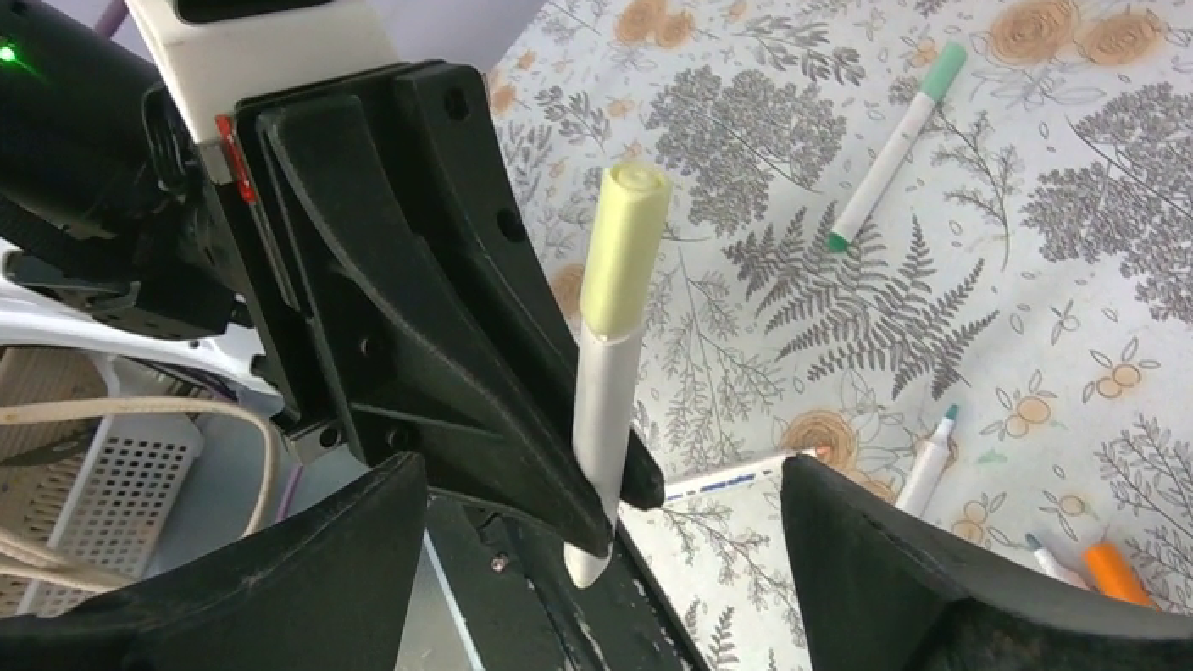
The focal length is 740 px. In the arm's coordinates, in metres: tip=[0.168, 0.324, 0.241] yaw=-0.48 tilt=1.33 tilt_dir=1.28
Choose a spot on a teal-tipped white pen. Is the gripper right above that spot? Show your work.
Teal-tipped white pen: pixel (946, 66)
Where the gripper would land: (922, 579)
Error right in the picture: about 0.054 m
Error up in the picture: about 0.254 m
Picture right, in the arm's axes = (cos(yaw), sin(yaw)) = (cos(-0.48), sin(-0.48)) = (0.887, -0.462)
Picture up, in the arm's axes = (-sin(yaw), cos(yaw)) = (0.462, 0.887)
Move = error right * picture right + error up * picture up = 0.054 * (0.887, -0.462) + 0.254 * (0.462, 0.887) = (0.165, 0.200) m
Goal = tip + move = (0.168, 0.324) + (0.165, 0.200) = (0.333, 0.524) m
Length of the move = sqrt(0.165^2 + 0.200^2) = 0.259 m
Lined up (within 0.02 m)? 0.259 >= 0.02, so no
